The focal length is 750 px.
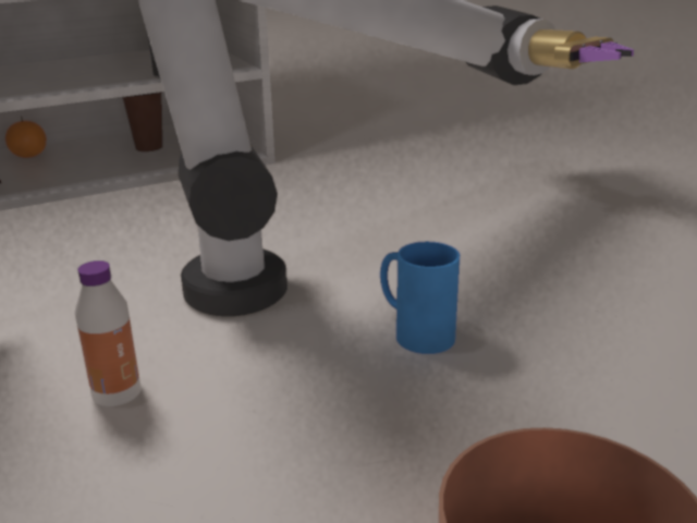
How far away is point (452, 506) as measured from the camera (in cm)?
54.1

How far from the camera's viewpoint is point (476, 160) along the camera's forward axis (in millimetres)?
1399

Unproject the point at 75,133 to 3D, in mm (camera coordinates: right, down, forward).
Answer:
(-563, -264, 1522)

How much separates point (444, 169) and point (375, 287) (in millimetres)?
465

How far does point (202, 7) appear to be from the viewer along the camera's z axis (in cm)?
76.8

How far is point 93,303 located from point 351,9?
0.469 metres

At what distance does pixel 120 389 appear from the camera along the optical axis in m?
0.739

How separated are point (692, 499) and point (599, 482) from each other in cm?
7.6

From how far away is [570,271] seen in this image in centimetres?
99.4

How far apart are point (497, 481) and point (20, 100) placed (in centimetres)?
96.3

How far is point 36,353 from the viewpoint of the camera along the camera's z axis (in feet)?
2.727

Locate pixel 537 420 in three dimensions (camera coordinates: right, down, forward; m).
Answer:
(0.179, 0.151, 0.721)

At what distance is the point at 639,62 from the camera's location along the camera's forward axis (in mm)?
2118

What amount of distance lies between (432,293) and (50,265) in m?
0.561

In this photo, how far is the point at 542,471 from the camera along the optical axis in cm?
57.7

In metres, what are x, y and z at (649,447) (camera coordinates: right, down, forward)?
(0.270, 0.167, 0.686)

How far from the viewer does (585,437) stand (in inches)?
21.93

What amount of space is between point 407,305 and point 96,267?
0.323 m
